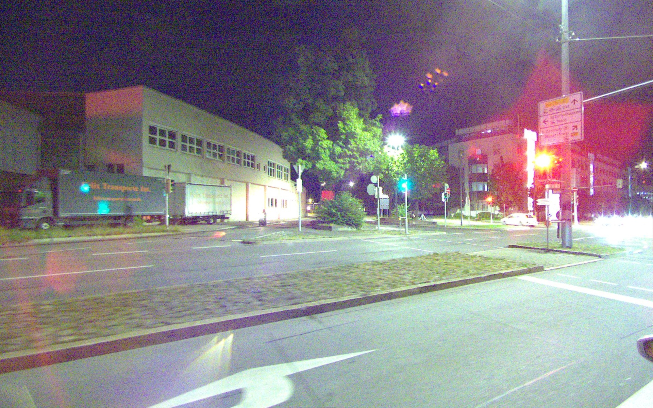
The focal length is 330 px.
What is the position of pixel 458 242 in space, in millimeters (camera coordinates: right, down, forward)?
(5793, 1558, 14961)

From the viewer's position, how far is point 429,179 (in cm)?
4014

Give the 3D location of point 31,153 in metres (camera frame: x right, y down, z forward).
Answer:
(-26.50, -4.52, 29.86)

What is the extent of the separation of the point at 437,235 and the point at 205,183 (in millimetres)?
22026

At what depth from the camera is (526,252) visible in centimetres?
1132

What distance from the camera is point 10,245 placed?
12195 mm

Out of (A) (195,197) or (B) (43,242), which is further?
(A) (195,197)

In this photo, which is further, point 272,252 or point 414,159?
point 414,159

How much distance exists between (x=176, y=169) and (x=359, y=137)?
63.8 ft

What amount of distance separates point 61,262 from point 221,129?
107ft

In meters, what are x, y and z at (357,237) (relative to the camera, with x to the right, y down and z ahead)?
(1.46, 1.51, 16.87)

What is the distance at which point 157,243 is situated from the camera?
42.7 feet

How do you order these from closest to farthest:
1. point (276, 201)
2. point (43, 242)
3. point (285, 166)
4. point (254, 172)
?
point (43, 242) → point (254, 172) → point (276, 201) → point (285, 166)

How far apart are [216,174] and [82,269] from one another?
31544 mm

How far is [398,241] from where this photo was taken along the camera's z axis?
1534 centimetres

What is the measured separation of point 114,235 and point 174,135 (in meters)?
17.1

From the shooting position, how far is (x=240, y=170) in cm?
4285

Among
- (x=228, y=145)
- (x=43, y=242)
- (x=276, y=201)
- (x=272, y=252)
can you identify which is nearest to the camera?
(x=272, y=252)

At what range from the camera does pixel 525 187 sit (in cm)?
6604

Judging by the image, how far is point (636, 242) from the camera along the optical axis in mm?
15929

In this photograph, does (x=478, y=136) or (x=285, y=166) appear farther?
(x=478, y=136)

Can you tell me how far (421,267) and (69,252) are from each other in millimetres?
10605

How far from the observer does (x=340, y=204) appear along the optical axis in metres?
25.8
